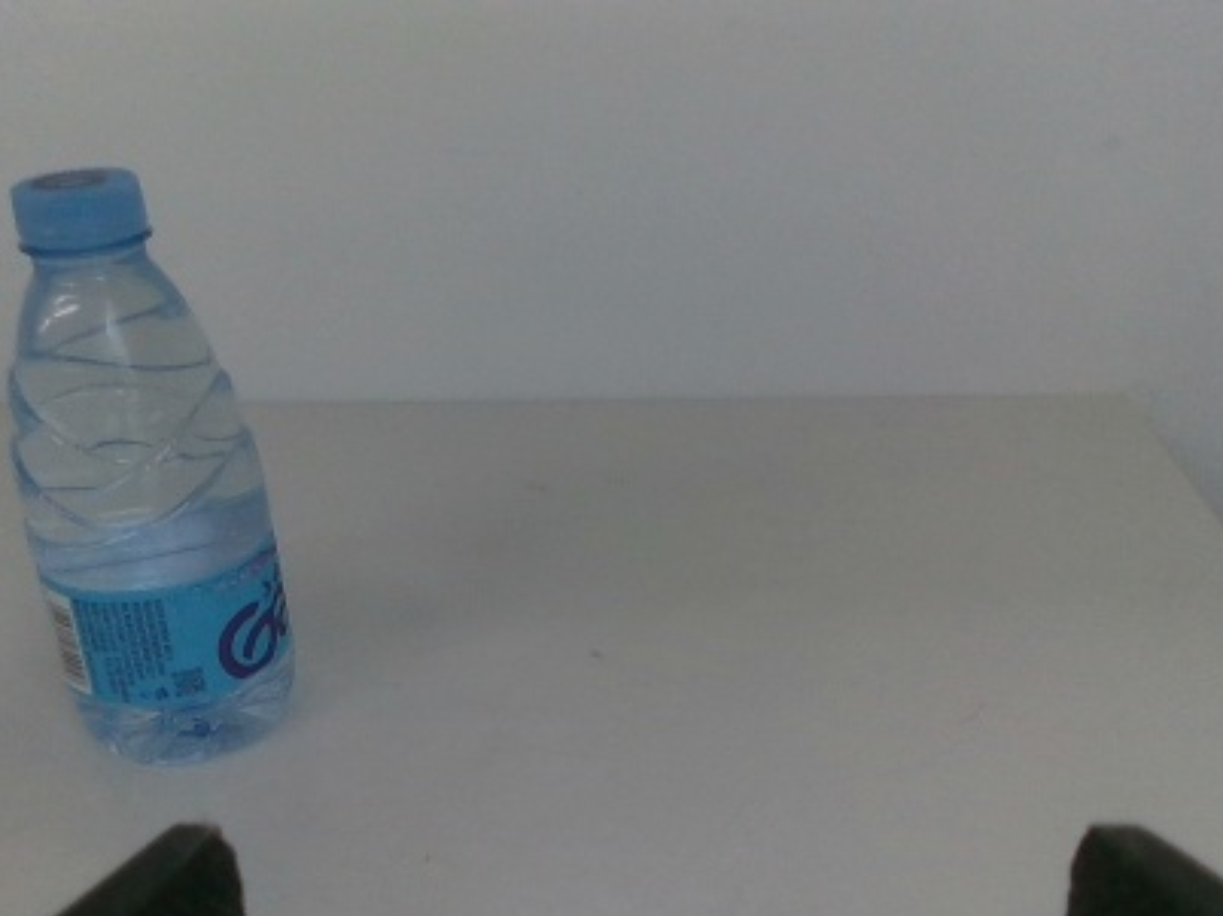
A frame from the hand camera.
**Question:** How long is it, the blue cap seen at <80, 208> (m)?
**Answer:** Approximately 0.030 metres.

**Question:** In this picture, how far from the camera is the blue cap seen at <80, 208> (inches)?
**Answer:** 13.3 inches.

